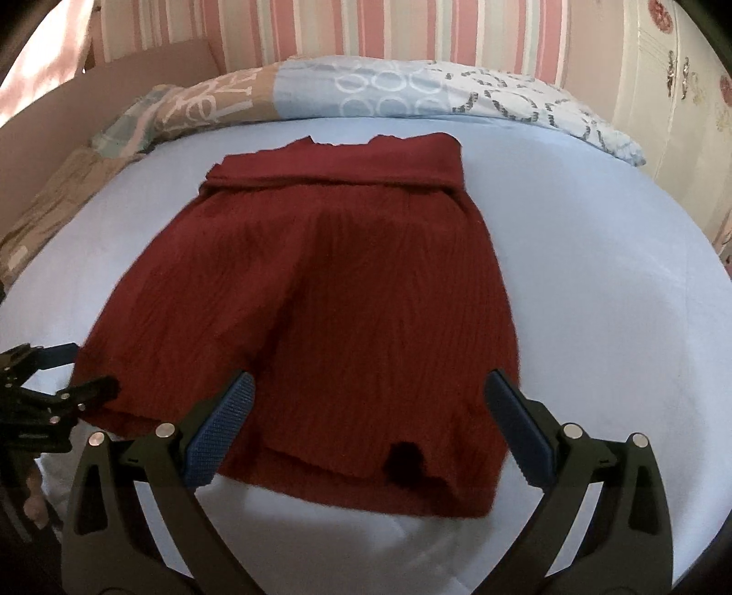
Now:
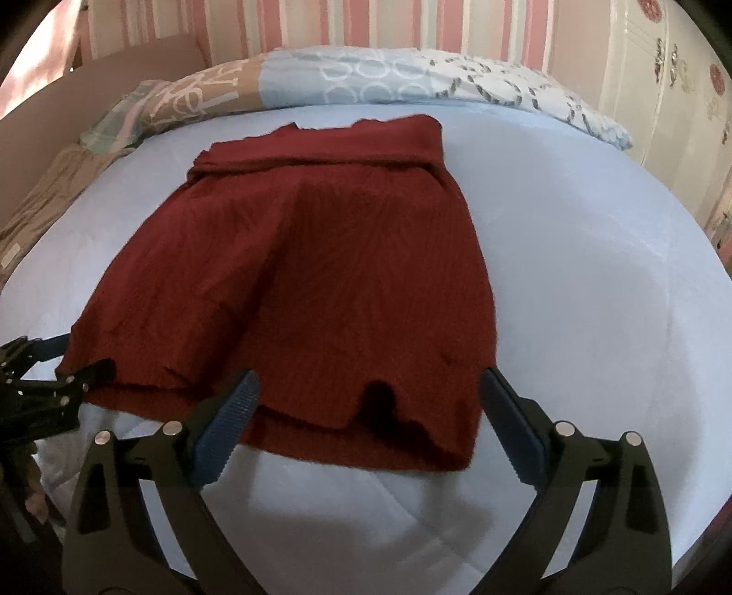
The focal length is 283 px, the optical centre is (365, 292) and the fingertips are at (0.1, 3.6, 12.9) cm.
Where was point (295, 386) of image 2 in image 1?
[315, 432]
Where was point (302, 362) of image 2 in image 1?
[322, 406]
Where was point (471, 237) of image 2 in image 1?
[494, 270]
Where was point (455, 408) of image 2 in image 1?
[478, 456]
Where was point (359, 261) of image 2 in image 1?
[383, 298]
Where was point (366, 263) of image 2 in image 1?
[387, 299]
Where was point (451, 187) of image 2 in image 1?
[473, 215]
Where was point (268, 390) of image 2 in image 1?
[288, 435]
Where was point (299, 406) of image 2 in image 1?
[320, 452]
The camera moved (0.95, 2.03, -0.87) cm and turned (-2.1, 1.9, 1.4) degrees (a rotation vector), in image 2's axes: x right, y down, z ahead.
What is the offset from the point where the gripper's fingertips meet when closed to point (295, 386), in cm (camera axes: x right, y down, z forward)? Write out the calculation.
Match in image 1: (315, 432)
Lens distortion: too large to triangulate
Depth by eye ≈ 15.7 cm
Right of the camera ≈ -4.2 cm
Down from the camera ≈ 5.5 cm
From the fingertips = (right, down, depth) - fingertips = (-4.2, 5.5, 15.7) - (0.1, 3.6, 12.9) = (-4.3, 1.9, 2.8) cm
Would closing now pinch that exact spot? no
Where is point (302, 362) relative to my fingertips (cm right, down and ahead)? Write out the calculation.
Match in image 1: (322, 406)
Lens distortion: too large to triangulate
Depth by eye ≈ 16.7 cm
Right of the camera ≈ -3.9 cm
Down from the camera ≈ 4.3 cm
From the fingertips = (right, down, depth) - fingertips = (-3.9, 4.3, 16.7) - (0.1, 3.6, 12.9) = (-4.0, 0.7, 3.8) cm
Would closing now pinch that exact spot? no
